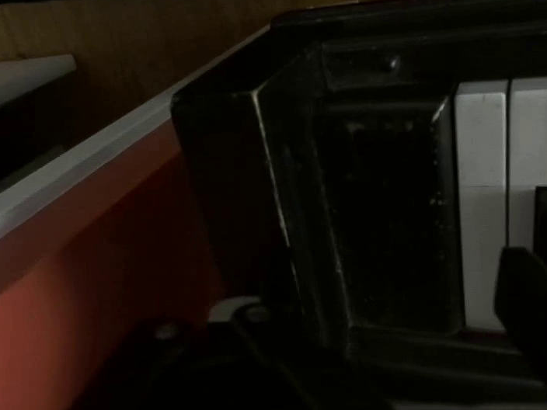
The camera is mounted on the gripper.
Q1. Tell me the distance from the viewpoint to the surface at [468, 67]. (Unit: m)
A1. About 0.267 m.

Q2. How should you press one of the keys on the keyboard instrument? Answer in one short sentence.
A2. Press straight down gently near the key's front end, then release it without pushing sideways.

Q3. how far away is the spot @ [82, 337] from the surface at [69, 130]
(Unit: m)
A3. About 1.049 m.

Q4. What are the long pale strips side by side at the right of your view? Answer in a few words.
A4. White piano or keyboard keys

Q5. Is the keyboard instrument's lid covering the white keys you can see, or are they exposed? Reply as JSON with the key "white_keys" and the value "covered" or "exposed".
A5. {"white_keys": "exposed"}

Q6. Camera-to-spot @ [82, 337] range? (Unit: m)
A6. About 0.425 m.

